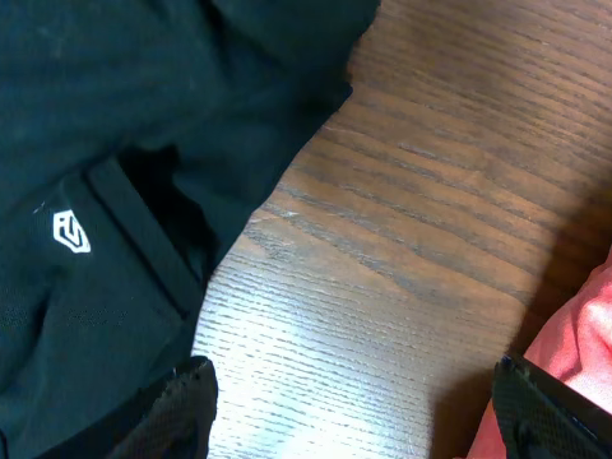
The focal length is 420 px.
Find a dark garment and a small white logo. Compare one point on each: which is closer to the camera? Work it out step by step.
Dark garment: pixel (137, 109), depth: about 18.8 cm
Small white logo: pixel (68, 231), depth: about 16.5 cm
Depths: 16.5 < 18.8
Answer: small white logo
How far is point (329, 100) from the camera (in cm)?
19.1
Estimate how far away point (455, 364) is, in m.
0.218
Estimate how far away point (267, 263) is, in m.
0.206
